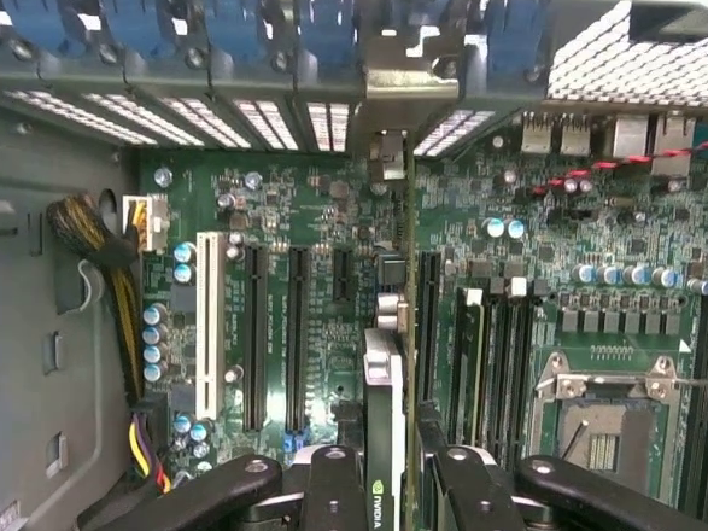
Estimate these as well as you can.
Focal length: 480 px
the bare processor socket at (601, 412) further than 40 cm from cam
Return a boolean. False
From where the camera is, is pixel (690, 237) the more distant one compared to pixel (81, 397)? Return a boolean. True
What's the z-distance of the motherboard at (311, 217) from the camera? About 22.6 cm
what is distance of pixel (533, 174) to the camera About 22.7 cm
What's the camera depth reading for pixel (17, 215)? About 14.9 cm
